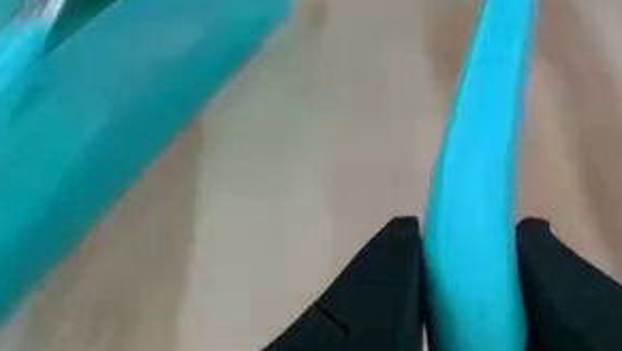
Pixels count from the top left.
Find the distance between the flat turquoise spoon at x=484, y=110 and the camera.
11.0 cm
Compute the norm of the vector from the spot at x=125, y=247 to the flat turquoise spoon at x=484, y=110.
17.1 cm
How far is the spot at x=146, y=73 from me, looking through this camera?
25.1 cm
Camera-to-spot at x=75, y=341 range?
22.5 cm
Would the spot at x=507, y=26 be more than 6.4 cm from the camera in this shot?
yes
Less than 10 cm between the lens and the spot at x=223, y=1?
no
